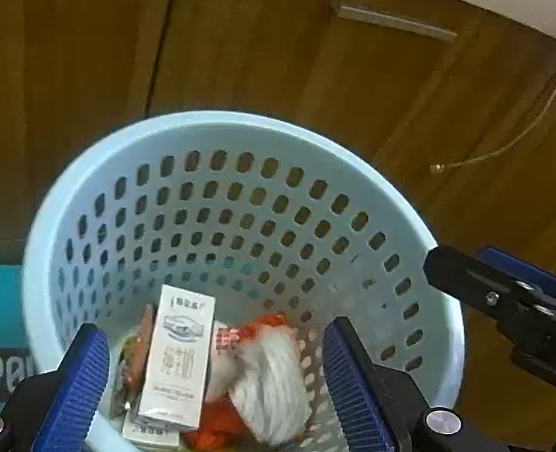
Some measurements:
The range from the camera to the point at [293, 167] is 36.3 cm.
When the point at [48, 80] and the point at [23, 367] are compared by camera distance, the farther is the point at [23, 367].
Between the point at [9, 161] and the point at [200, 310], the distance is 22.2 cm.
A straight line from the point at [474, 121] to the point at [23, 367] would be 59.6 cm long.
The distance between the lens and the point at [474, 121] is 56.3 cm.
